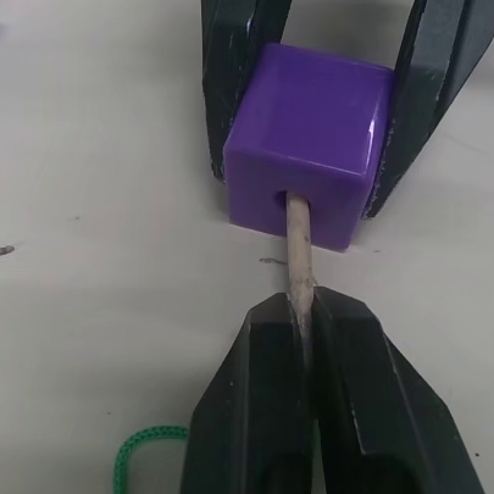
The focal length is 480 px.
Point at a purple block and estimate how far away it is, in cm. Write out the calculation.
Location: (309, 129)
Opposite edges: (282, 234), (325, 54)
Span in pixels = sqrt((325 - 282)^2 + (234 - 54)^2) = 185 px
Physical span: about 3.8 cm
Distance = focal length * physical span / span in pixels = 480 * 3.8 / 185 = 9.9 cm
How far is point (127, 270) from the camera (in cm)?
10.5
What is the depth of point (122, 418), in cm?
9.1
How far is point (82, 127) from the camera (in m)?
0.12
